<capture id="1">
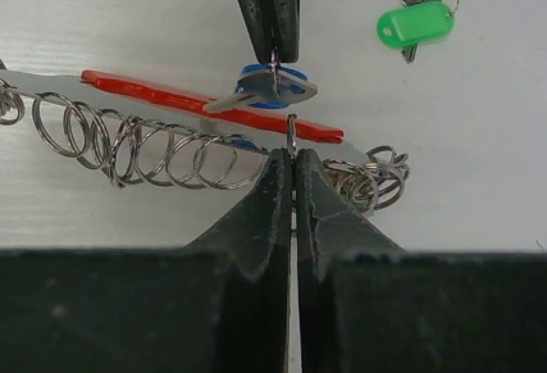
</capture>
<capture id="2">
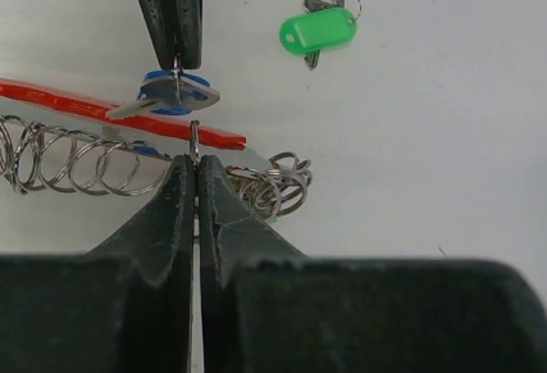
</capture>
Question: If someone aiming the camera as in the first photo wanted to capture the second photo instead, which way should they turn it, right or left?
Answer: Right.

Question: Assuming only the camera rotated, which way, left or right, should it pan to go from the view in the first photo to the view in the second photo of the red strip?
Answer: Right.

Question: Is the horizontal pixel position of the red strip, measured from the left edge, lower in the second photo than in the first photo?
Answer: Yes.

